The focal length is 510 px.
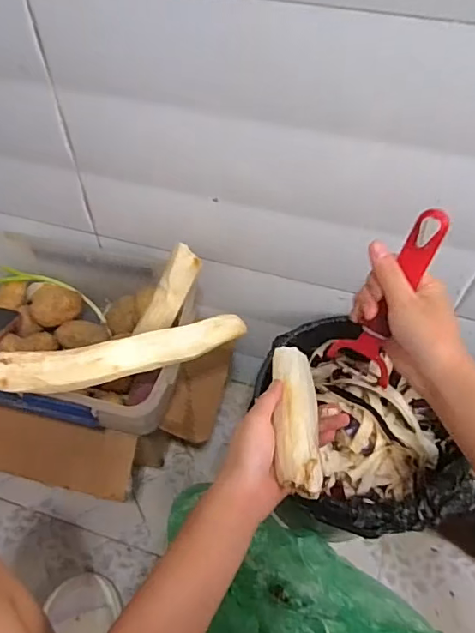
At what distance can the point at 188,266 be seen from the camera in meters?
0.593

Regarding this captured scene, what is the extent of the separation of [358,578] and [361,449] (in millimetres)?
238

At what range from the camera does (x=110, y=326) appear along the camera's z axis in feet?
2.303

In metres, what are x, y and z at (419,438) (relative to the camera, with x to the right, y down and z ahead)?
(0.214, 0.151, 0.620)

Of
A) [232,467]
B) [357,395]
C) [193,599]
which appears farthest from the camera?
[357,395]

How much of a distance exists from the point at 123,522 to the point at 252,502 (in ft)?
1.443

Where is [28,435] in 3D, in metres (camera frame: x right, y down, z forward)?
(-0.280, 0.162, 0.652)

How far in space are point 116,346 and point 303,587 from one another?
0.425 m

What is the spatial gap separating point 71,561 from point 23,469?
0.608 feet

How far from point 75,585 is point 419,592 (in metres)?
0.486

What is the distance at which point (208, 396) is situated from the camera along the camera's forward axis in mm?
701

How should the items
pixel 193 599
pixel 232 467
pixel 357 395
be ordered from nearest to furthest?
pixel 193 599
pixel 232 467
pixel 357 395

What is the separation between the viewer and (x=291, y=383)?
48.1cm

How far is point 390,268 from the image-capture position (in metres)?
0.427

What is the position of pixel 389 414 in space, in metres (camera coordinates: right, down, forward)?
(0.179, 0.123, 0.623)

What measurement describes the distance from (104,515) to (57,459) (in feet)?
0.590

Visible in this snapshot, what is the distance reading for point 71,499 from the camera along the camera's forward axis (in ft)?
2.557

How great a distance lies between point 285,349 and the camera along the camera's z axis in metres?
0.513

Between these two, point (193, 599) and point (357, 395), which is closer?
point (193, 599)

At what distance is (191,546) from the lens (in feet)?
1.234

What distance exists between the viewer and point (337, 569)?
701 millimetres

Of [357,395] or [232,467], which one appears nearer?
[232,467]

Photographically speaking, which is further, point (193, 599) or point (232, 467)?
point (232, 467)
